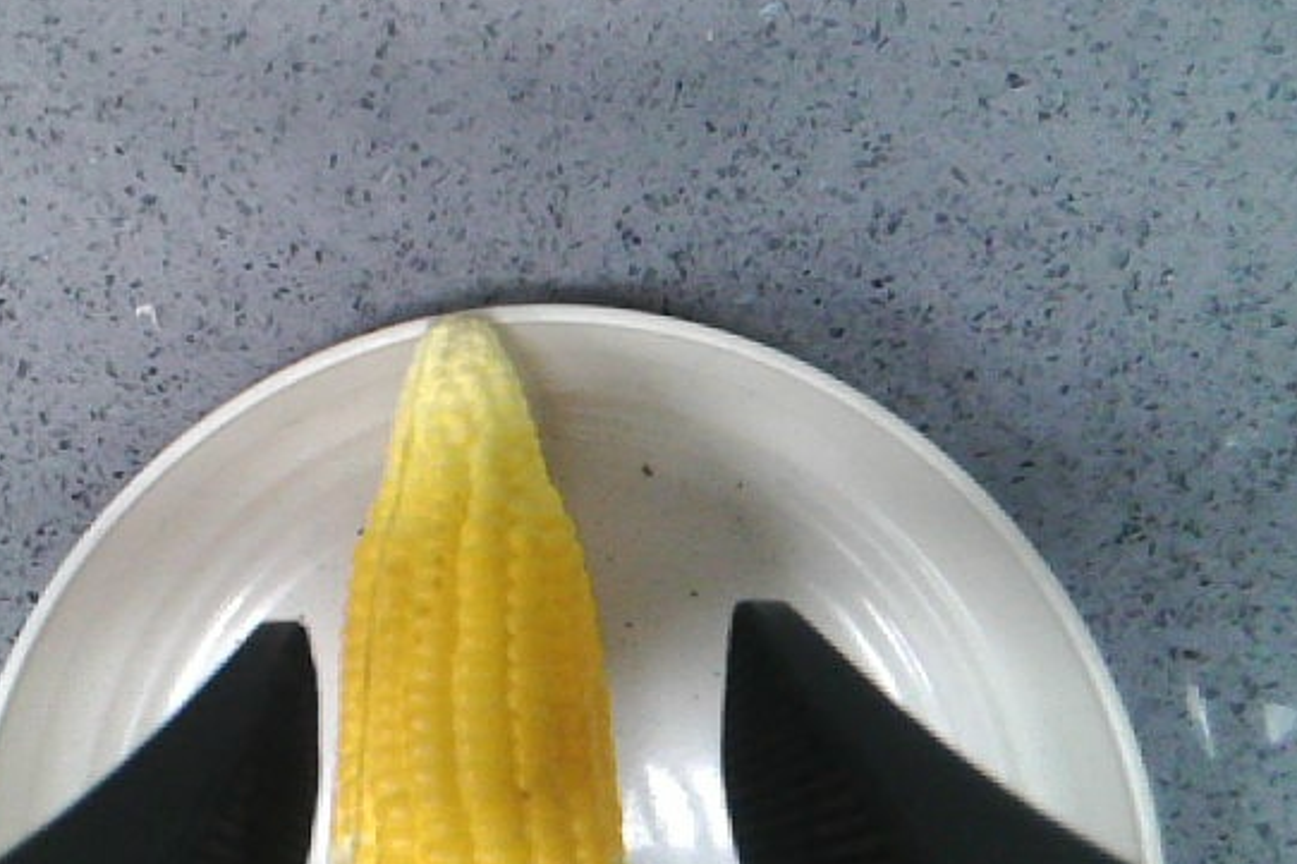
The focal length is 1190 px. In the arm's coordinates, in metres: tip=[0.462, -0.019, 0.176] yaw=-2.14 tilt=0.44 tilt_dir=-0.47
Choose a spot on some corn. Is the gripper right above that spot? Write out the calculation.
Corn: pixel (479, 855)
Where the gripper would land: (529, 630)
Error right in the picture ≈ -0.006 m
Error up in the picture ≈ -0.028 m
Picture right, in the arm's axes = (cos(yaw), sin(yaw)) = (cos(-2.14), sin(-2.14)) = (-0.539, -0.842)
Picture up, in the arm's axes = (-sin(yaw), cos(yaw)) = (0.842, -0.539)
Move = error right × picture right + error up × picture up = -0.006 × (-0.539, -0.842) + (-0.028) × (0.842, -0.539) = (-0.020, 0.020) m
Target = tip + move = (0.462, -0.019) + (-0.020, 0.020) = (0.442, 0.001) m
Distance to move = √((-0.020)² + 0.020²) = 0.028 m
Lined up (within 0.02 m)? 0.028 ≥ 0.02, so no
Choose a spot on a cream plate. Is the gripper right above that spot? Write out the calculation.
Cream plate: pixel (723, 472)
Where the gripper would land: (529, 630)
Error right in the picture ≈ 0.034 m
Error up in the picture ≈ 0.022 m
Picture right, in the arm's axes = (cos(yaw), sin(yaw)) = (cos(-2.14), sin(-2.14)) = (-0.539, -0.842)
Picture up, in the arm's axes = (-sin(yaw), cos(yaw)) = (0.842, -0.539)
Move = error right × picture right + error up × picture up = 0.034 × (-0.539, -0.842) + 0.022 × (0.842, -0.539) = (0.000, -0.040) m
Target = tip + move = (0.462, -0.019) + (0.000, -0.040) = (0.462, -0.059) m
Distance to move = √(0.000² + (-0.040)²) = 0.040 m
Lined up (within 0.02 m)? 0.040 ≥ 0.02, so no
